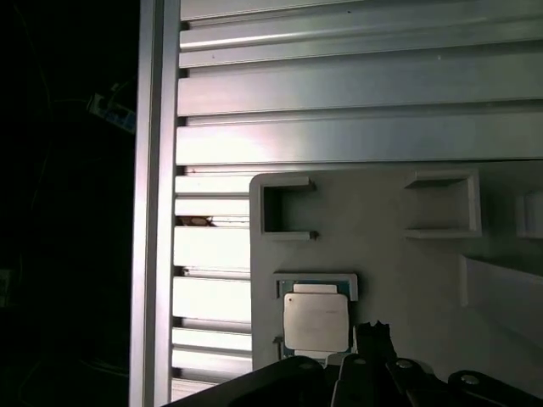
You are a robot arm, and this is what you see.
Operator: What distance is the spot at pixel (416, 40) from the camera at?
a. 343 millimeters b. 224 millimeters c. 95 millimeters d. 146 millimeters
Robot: b
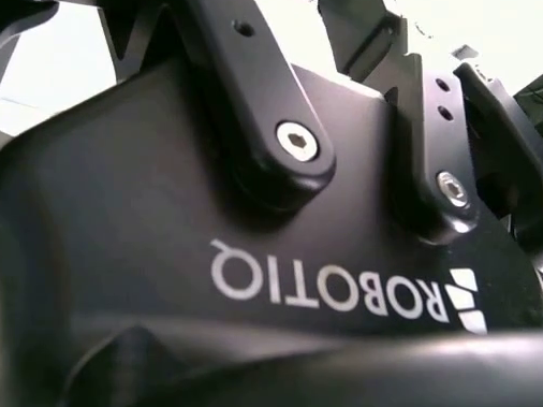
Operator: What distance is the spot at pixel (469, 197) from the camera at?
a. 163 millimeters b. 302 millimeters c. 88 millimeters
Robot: c
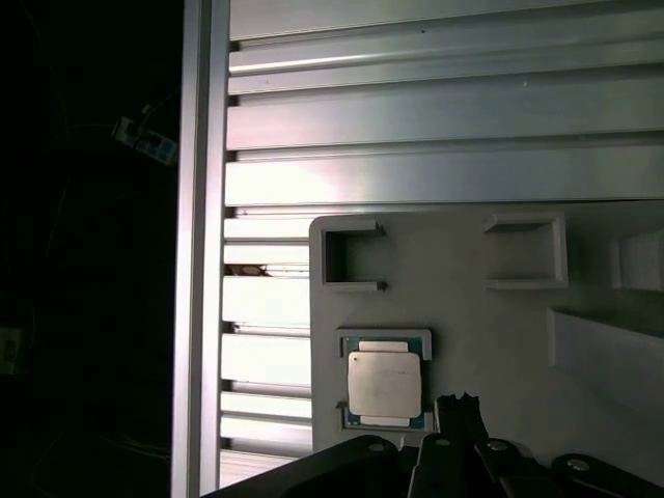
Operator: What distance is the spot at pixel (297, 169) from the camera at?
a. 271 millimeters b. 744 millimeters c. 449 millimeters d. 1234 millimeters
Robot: a
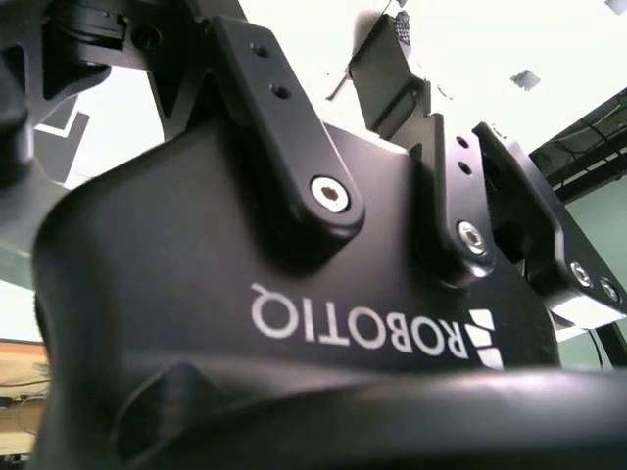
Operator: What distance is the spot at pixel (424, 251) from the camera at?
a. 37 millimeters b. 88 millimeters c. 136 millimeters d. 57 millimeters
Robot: b
